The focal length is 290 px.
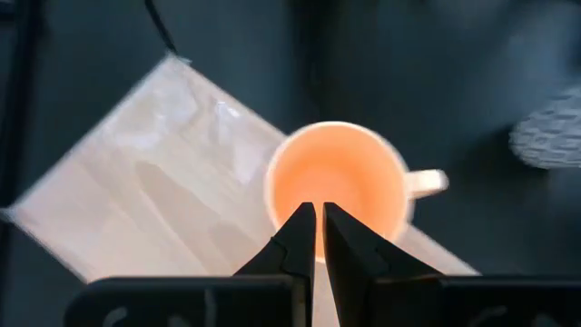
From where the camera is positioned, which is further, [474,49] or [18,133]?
[474,49]

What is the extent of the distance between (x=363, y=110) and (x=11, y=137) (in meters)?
0.379

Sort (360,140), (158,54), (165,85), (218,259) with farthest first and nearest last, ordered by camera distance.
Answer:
(158,54)
(165,85)
(218,259)
(360,140)

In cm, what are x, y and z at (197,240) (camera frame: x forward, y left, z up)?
(24.4, 7.9, -6.1)

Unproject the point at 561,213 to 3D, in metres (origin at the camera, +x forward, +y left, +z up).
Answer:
(0.321, -0.297, -0.051)

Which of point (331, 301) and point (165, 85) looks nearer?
point (331, 301)

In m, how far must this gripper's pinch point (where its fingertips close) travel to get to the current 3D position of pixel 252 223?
0.151

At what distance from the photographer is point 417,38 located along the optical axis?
0.376 meters

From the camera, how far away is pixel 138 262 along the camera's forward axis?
0.772 ft

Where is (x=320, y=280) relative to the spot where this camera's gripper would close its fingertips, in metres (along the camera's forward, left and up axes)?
(0.136, -0.013, -0.076)

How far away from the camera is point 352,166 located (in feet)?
0.764

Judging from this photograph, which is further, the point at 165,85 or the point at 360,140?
the point at 165,85

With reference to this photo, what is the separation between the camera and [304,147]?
0.209 metres

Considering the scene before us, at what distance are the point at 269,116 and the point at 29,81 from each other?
27.1cm

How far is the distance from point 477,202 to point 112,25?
1.549ft

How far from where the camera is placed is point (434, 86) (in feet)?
1.173

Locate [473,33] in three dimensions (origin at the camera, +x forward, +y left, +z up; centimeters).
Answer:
(38.4, -23.8, 17.6)

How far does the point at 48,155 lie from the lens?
0.989ft

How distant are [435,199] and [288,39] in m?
0.255

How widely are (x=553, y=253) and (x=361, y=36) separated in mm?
325

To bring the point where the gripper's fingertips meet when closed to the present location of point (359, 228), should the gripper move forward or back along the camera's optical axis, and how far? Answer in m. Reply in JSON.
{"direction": "back", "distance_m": 0.028}

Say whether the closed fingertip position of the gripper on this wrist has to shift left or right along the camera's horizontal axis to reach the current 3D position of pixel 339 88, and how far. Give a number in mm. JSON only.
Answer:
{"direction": "right", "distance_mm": 46}

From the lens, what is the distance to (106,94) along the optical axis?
1.070ft

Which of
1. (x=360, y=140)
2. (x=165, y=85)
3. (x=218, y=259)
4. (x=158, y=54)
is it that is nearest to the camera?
(x=360, y=140)

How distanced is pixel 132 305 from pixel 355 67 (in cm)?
36.3

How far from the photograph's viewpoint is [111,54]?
1.123 feet

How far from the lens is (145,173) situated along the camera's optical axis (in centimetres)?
25.5
